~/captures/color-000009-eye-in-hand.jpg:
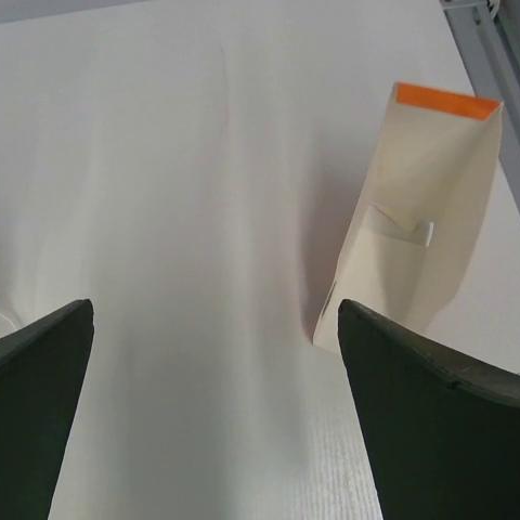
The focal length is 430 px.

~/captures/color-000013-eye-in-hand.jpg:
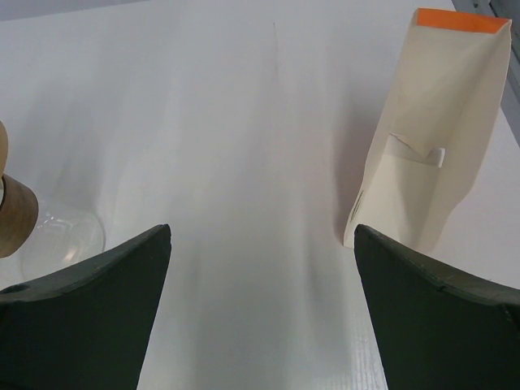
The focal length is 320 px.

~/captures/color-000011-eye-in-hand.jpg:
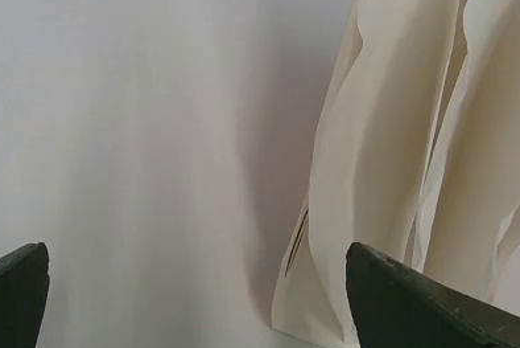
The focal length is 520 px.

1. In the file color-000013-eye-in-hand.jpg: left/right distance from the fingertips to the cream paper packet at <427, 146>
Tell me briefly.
0.151m right, more or less.
